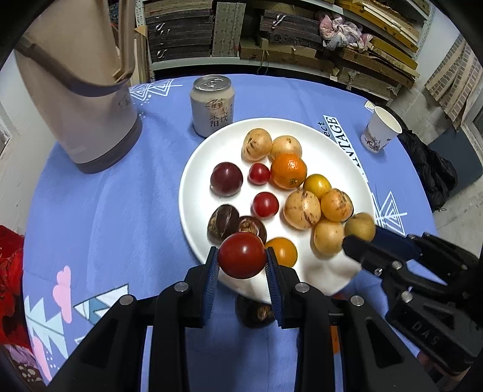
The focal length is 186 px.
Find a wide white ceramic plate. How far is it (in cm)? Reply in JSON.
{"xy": [331, 144], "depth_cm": 26.2}
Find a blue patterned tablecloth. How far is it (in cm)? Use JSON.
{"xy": [100, 211], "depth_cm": 21.6}
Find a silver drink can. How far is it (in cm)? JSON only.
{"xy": [212, 105], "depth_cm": 22.5}
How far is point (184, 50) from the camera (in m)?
0.81
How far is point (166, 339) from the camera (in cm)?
4.7
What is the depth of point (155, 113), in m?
0.30
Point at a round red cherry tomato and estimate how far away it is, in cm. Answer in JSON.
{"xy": [242, 255], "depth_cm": 10.4}
